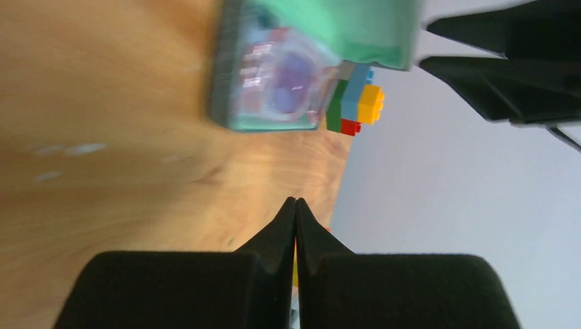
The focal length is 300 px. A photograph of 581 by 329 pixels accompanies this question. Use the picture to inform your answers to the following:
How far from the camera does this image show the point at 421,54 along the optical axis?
0.64 meters

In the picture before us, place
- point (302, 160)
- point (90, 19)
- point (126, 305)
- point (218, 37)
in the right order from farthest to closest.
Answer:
point (302, 160), point (218, 37), point (90, 19), point (126, 305)

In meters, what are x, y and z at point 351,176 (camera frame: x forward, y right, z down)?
(0.688, 0.142, 0.028)

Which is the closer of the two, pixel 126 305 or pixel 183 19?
pixel 126 305

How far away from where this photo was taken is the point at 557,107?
0.18m

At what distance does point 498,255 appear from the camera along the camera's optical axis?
0.59 metres

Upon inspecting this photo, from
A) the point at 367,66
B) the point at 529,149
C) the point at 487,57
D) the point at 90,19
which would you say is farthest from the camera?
the point at 529,149

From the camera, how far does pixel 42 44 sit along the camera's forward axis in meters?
0.07

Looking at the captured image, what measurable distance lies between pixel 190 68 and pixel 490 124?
0.67m

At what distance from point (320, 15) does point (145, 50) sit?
10.7cm

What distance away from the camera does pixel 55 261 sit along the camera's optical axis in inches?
3.56

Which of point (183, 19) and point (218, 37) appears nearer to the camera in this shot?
point (183, 19)

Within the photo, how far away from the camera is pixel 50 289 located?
9.1 cm

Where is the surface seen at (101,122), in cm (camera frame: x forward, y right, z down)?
(9.3, -5.9, -1.3)

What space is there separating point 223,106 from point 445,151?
61.1 cm

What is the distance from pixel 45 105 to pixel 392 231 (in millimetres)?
669

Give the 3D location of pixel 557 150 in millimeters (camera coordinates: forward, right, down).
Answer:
(566, 523, -28)

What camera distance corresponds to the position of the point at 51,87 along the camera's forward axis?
77 mm

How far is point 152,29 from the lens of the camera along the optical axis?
0.10 metres

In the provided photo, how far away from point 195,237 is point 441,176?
602 mm

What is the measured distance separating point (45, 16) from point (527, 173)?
739 mm

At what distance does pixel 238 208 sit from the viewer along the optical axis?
0.20 metres

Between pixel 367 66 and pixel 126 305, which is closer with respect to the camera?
pixel 126 305
